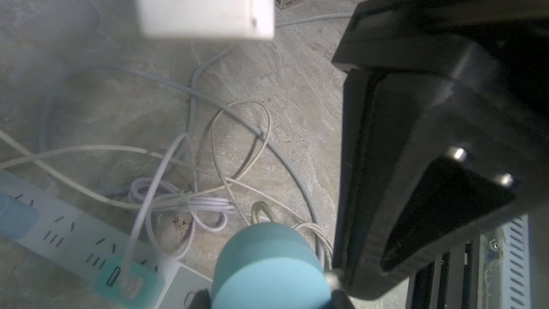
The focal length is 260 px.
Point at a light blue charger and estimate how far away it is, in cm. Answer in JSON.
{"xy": [269, 290], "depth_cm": 8.1}
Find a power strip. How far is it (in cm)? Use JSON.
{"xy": [77, 241], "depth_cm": 23.4}
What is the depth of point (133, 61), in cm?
35.1
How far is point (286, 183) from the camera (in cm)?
32.5
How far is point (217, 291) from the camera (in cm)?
8.1
